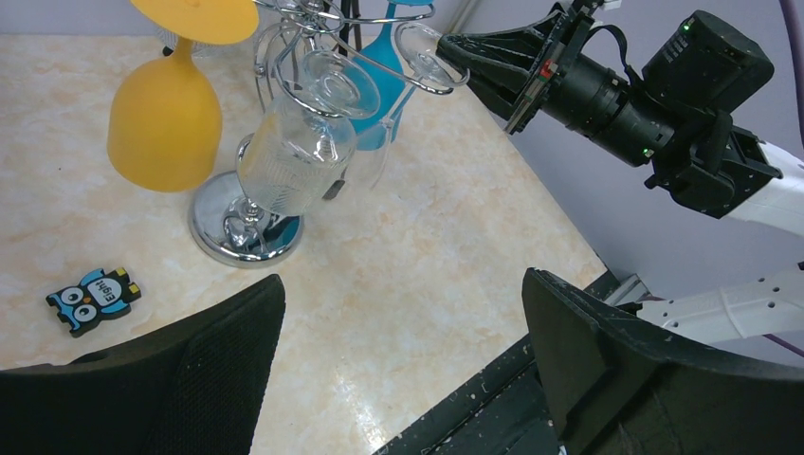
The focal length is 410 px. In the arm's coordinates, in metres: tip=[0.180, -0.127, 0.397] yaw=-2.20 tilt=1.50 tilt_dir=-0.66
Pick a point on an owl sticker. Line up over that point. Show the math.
Owl sticker: pixel (90, 302)
Spot straight below the gripper: (260, 437)
Gap right in the image: about -0.196 m
Gap up in the image: about 0.107 m
Image right, in the arm's axes = (cos(yaw), sin(yaw)) = (cos(-2.20), sin(-2.20)) = (-0.589, -0.808)
Image up, in the arm's axes = (-sin(yaw), cos(yaw)) = (0.808, -0.589)
Move = gap right * image right + gap up * image up = -0.196 * (-0.589, -0.808) + 0.107 * (0.808, -0.589) = (0.202, 0.095) m
Goal = tip + move = (0.180, -0.127) + (0.202, 0.095) = (0.382, -0.032) m
Length of the move = sqrt(0.202^2 + 0.095^2) = 0.223 m
Lined up already (within 0.02 m)? 0.223 >= 0.02, so no
